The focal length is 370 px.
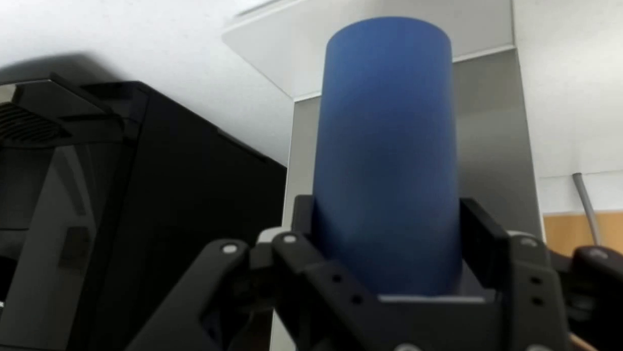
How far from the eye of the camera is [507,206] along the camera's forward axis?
0.22 m

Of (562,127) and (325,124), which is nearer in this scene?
(325,124)

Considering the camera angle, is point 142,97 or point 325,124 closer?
point 325,124

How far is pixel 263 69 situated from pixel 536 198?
0.20 meters

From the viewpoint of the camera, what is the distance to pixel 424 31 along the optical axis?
15.6 centimetres

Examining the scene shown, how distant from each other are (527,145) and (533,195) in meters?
0.03

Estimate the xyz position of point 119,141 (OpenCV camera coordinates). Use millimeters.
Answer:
(-171, -30, 336)

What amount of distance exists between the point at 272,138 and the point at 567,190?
40.9cm

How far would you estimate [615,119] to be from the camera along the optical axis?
14.39 inches

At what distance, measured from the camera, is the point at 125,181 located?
33.0 cm

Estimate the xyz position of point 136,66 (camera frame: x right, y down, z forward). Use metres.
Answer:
(-0.156, -0.097, 0.336)

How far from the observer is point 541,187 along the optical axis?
0.52m

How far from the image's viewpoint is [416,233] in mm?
135

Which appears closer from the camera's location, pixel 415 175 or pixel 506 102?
pixel 415 175

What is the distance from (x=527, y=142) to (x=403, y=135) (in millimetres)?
124

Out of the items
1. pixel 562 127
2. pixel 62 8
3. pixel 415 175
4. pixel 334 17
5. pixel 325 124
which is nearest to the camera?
pixel 415 175

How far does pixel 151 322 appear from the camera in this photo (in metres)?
0.09

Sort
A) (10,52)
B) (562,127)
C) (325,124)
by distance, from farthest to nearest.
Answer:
(562,127)
(10,52)
(325,124)

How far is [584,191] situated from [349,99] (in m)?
0.49

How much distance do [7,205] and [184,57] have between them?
26.0 centimetres

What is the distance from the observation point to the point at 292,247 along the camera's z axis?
0.383ft

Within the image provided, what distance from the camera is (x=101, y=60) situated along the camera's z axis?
330mm

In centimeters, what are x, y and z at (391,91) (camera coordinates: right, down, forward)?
(3.2, -3.3, 14.7)
